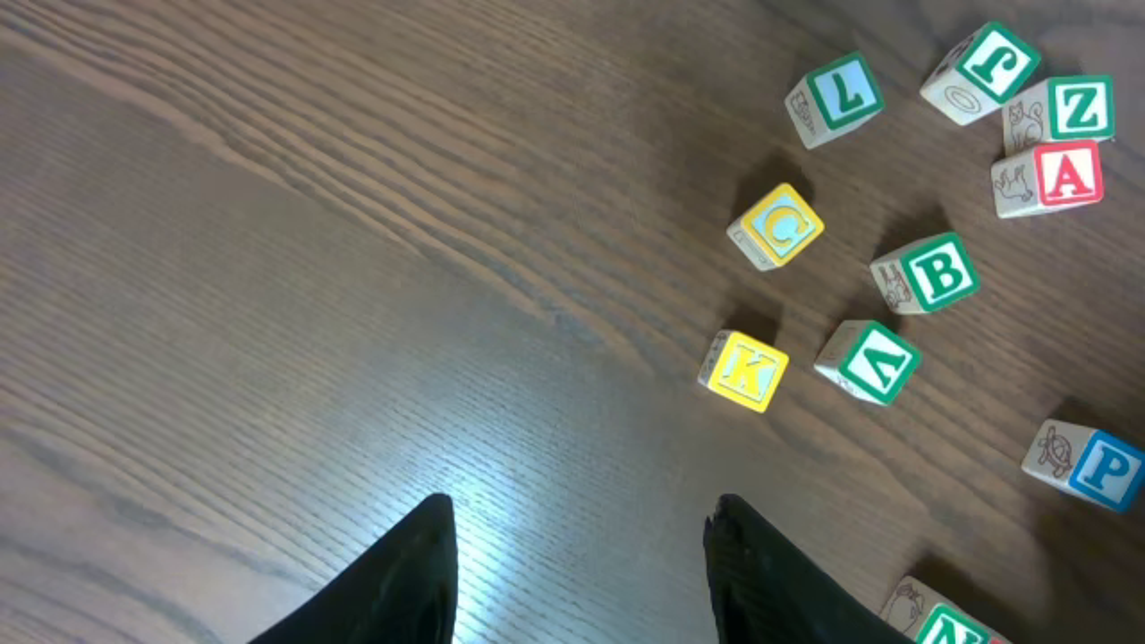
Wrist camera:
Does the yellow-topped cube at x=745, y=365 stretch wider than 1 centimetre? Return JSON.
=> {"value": true}
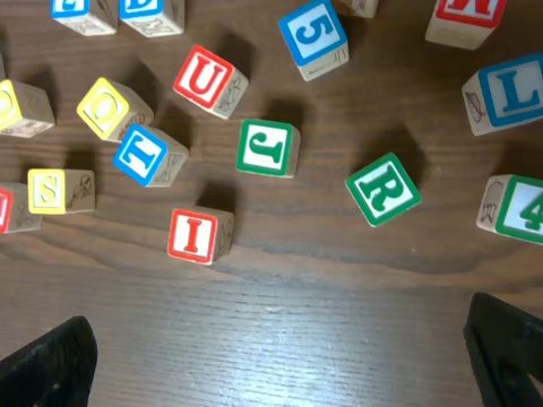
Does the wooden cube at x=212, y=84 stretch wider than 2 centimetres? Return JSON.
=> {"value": true}
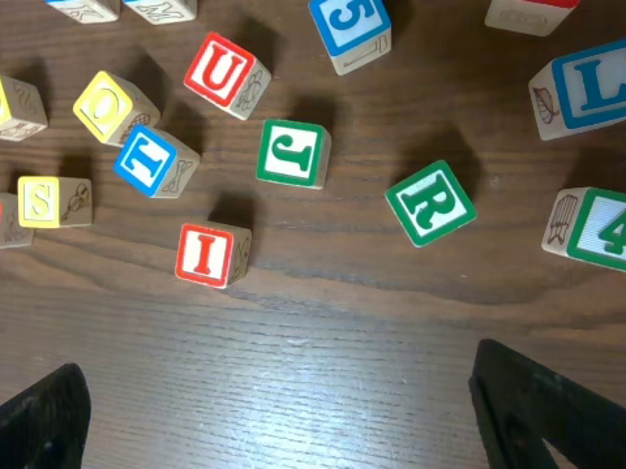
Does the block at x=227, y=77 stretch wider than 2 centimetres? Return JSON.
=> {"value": true}
